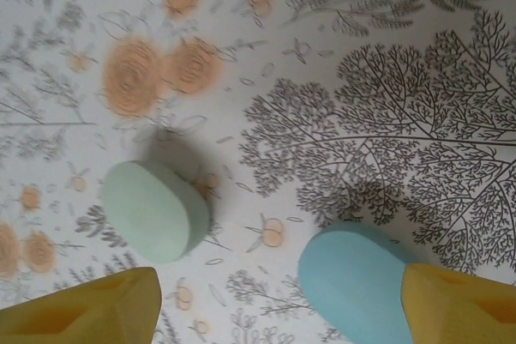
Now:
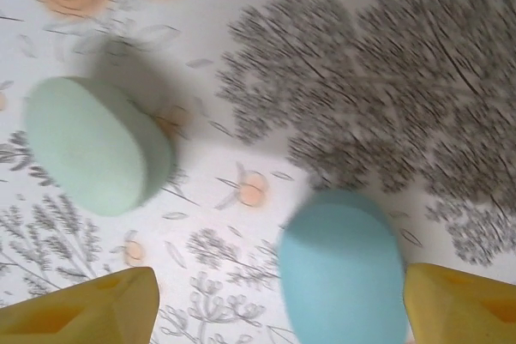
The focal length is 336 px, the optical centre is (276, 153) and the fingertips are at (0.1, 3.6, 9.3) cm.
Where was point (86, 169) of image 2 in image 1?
[146, 228]
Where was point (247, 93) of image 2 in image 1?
[261, 158]
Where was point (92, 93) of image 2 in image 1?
[147, 170]
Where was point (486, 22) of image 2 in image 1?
[429, 86]
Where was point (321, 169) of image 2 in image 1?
[324, 211]
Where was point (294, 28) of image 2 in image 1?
[290, 107]
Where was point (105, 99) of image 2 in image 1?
[158, 174]
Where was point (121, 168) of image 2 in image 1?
[171, 225]
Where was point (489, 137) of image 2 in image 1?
[449, 170]
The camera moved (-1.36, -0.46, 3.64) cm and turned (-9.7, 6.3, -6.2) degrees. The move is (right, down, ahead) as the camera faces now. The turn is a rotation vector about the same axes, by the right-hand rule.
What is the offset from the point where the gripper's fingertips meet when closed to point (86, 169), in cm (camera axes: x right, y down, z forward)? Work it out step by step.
Match in image 1: (146, 228)
Lens distortion: small
With the camera's turn undone = (146, 228) rotated by (9.7, -6.3, 6.2) degrees = (100, 155)
Parallax in x = 100 - 86 = 14 px
Pixels from centre = 100 - 276 = -176 px
Depth = (focal length × move right - pixels from centre × move ahead) / parallax = (336 × (-1.36) - (-176) × 3.64) / 14 = (-456.96 - (-640.64)) / 14 = 183.68 / 14 = 13.1 cm
Right of the camera = (x - centre x) × depth / focal length = (86 - 276) × 13.1 / 336 = -7.4 cm
Down from the camera = (y - centre y) × depth / focal length = (169 - 153) × 13.1 / 336 = 0.6 cm
From the fingertips = (right, down, depth) - fingertips = (-7.4, 0.6, 13.1) - (0.1, 3.6, 9.3) = (-7.5, -3.0, 3.8) cm
Between the fingers? no
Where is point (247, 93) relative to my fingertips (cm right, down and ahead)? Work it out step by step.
Match in image 1: (261, 158)
Lens distortion: small
With the camera's turn undone = (261, 158) rotated by (9.7, -6.3, 6.2) degrees = (226, 97)
Parallax in x = 226 - 247 = -21 px
Pixels from centre = 226 - 276 = -50 px
Depth = (focal length × move right - pixels from centre × move ahead) / parallax = (336 × (-1.36) - (-50) × 3.64) / (-21) = (-456.96 - (-182)) / (-21) = -274.96 / (-21) = 13.1 cm
Right of the camera = (x - centre x) × depth / focal length = (247 - 276) × 13.1 / 336 = -1.1 cm
Down from the camera = (y - centre y) × depth / focal length = (93 - 153) × 13.1 / 336 = -2.3 cm
From the fingertips = (right, down, depth) - fingertips = (-1.1, -2.3, 13.1) - (0.1, 3.6, 9.3) = (-1.2, -5.9, 3.8) cm
Between the fingers? no
